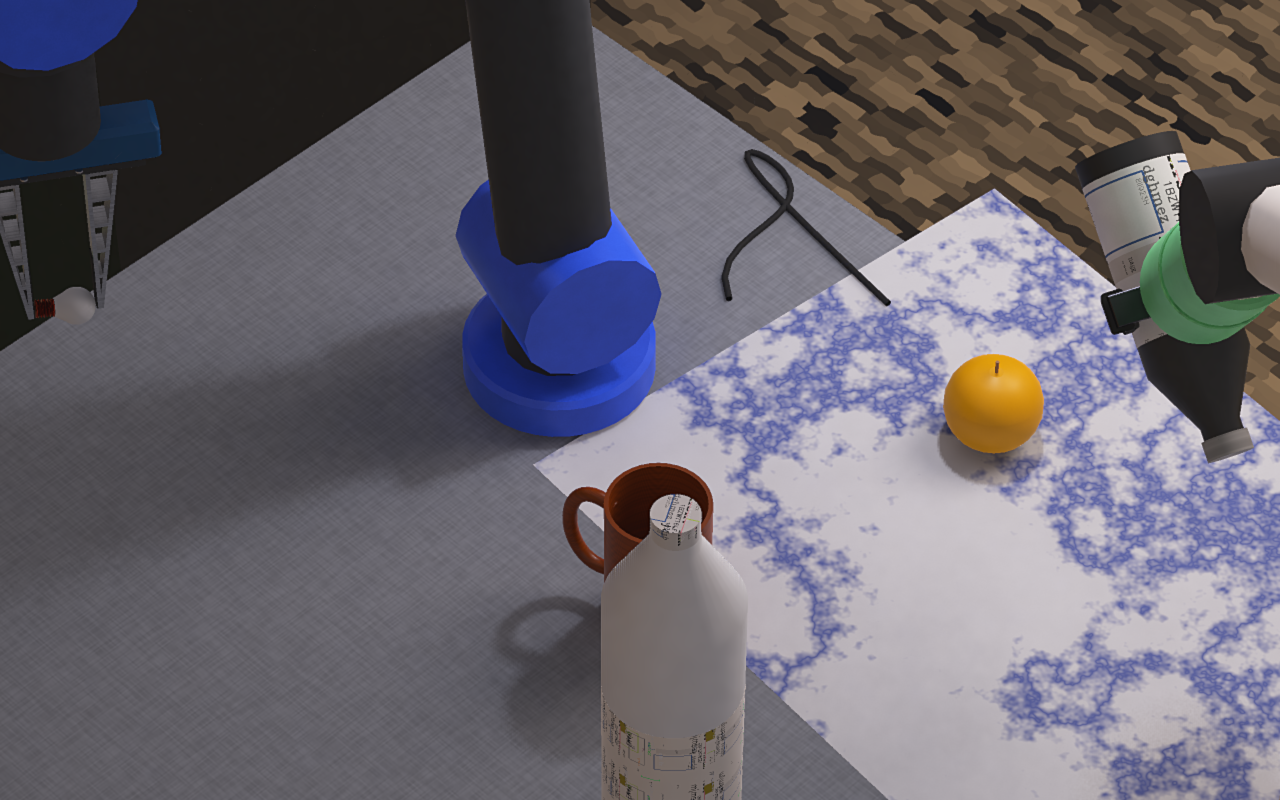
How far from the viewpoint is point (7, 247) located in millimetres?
2701

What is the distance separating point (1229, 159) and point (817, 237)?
1496 mm

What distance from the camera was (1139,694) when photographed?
9.306 feet

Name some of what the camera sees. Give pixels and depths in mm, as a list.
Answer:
- bottle [673, 665]: 2564 mm

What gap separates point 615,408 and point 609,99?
1.075 feet

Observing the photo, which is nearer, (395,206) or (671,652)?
(671,652)

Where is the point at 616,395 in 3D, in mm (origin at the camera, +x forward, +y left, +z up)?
(2971, 16, 3)

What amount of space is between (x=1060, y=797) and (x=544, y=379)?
47.2 centimetres

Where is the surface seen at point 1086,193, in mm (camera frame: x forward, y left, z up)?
(2694, -277, 128)

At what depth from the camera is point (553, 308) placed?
2894 millimetres

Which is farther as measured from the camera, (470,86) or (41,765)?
(470,86)

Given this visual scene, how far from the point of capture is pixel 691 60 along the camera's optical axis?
4.618m

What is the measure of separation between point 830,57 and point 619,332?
5.653ft

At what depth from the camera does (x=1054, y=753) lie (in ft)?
9.198

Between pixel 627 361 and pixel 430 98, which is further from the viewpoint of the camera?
pixel 430 98

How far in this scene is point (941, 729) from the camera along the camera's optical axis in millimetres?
2816

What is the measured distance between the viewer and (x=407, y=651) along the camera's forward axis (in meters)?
2.859

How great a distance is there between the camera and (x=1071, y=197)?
4.481 m
